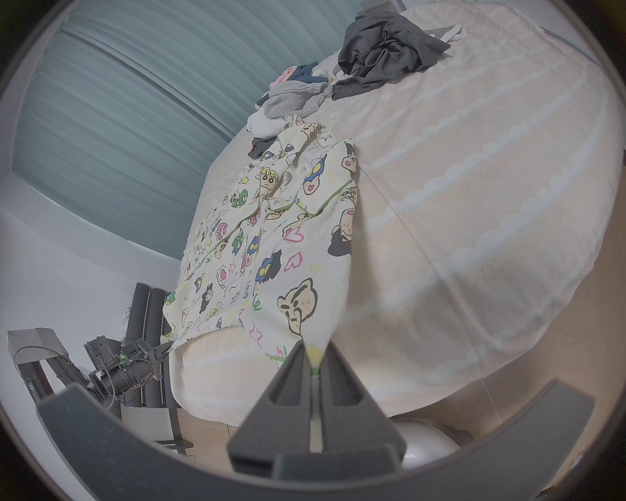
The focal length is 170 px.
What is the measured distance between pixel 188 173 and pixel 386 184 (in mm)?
1745

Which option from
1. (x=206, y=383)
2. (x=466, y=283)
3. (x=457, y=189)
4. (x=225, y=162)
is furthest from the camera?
(x=225, y=162)

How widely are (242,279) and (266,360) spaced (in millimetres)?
122

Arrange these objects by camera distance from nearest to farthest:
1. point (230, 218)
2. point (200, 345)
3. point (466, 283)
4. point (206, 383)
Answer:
point (466, 283) < point (206, 383) < point (200, 345) < point (230, 218)

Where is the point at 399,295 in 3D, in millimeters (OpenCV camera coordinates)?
(74, 39, 137)

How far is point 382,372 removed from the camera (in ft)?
0.402

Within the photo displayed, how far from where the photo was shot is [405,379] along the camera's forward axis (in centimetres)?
11.1

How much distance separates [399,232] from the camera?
0.157 metres

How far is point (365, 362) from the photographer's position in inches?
5.20

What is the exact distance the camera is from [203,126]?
3.385ft

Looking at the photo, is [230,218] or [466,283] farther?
[230,218]

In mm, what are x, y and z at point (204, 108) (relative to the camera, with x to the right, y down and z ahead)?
(-823, -1076, 929)

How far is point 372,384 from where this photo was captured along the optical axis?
12.3cm

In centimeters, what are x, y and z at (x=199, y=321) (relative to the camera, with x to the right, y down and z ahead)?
(-22.7, 14.3, 29.1)

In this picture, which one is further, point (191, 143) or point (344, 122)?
point (191, 143)

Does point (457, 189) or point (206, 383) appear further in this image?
point (206, 383)

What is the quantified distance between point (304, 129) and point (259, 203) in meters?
0.171

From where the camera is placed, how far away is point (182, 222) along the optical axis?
1.601 meters

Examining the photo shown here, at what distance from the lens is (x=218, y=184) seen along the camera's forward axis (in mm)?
661

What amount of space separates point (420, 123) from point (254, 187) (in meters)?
0.341

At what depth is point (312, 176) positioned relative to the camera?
8.21 inches

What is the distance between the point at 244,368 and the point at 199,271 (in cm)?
28.5

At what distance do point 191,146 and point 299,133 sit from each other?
143.1 cm
